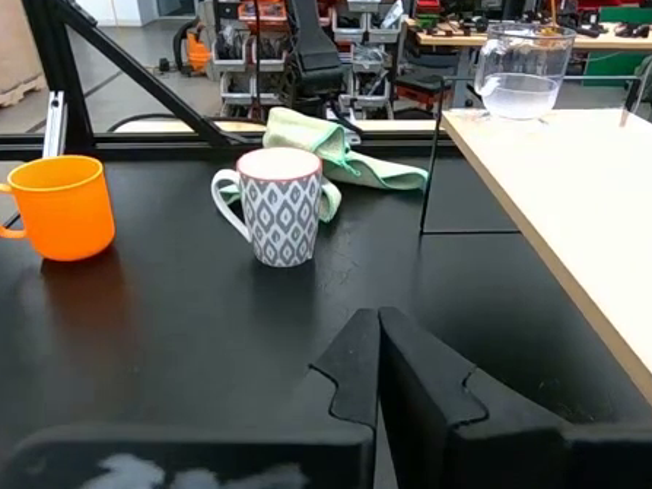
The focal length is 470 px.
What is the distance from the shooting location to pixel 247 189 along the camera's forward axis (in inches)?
17.94

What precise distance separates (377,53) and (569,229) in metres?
2.276

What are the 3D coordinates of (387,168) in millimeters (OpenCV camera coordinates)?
(85, -105, 655)

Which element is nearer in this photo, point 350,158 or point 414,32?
point 350,158

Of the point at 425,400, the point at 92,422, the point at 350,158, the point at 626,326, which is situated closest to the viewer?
the point at 425,400

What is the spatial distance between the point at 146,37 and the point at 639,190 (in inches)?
212.69

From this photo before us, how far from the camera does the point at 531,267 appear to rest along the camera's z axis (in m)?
0.504

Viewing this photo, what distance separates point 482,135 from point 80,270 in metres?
0.421

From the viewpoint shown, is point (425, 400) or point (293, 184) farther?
point (293, 184)

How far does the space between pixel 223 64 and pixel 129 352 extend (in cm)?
216.8

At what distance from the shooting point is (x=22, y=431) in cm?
32.7

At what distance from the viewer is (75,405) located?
347 mm

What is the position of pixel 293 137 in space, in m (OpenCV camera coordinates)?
(-0.042, -0.139, 0.619)

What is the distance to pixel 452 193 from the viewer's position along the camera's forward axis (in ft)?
2.155

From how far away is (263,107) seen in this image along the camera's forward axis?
241.1 centimetres

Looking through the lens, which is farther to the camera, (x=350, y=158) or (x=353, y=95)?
(x=353, y=95)

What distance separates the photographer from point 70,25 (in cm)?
64.6

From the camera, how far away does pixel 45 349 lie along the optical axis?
1.291 feet

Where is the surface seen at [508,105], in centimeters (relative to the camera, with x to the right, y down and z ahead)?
(16.5, -12.5, 42.4)

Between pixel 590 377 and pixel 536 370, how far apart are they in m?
0.042

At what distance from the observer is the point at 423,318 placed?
17.08 inches

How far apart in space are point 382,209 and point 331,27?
6.244ft

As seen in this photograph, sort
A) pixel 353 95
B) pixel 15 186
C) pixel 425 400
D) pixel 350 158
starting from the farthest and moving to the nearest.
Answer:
pixel 353 95 → pixel 350 158 → pixel 15 186 → pixel 425 400
